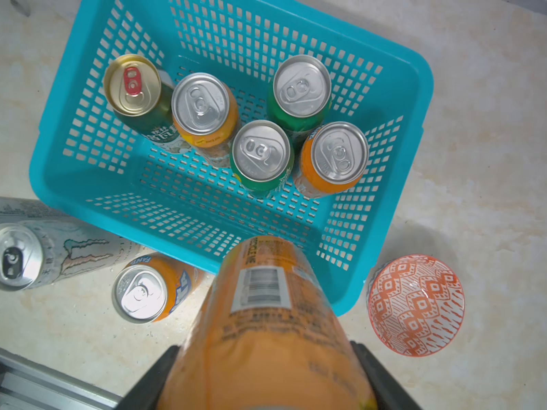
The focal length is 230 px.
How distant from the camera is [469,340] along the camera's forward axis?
12.95 inches

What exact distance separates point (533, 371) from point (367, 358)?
1.505ft

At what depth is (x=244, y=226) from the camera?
327 millimetres

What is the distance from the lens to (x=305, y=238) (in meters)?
0.326

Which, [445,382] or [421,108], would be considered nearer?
[421,108]

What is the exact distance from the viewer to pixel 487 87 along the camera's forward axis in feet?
1.128

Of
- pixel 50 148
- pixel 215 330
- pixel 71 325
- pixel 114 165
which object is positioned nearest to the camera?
pixel 215 330

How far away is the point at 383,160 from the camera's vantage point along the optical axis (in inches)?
9.91

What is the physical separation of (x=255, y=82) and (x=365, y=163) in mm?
201

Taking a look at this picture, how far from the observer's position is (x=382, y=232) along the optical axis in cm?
22.8

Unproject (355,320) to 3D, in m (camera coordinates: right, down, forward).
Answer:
(0.117, 0.157, 0.326)

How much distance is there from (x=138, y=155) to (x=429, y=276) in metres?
0.425

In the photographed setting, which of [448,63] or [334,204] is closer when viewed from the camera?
[334,204]

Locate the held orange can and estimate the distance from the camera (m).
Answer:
[263, 312], 0.068 m

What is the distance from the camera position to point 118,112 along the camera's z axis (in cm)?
21.1

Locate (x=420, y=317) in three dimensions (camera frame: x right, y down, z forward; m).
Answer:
(0.198, 0.143, 0.309)

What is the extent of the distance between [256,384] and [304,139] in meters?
0.230

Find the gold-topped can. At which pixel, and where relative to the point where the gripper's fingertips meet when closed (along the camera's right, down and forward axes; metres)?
(131, 84), offset (-0.128, -0.158, 0.120)

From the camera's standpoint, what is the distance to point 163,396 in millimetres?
57
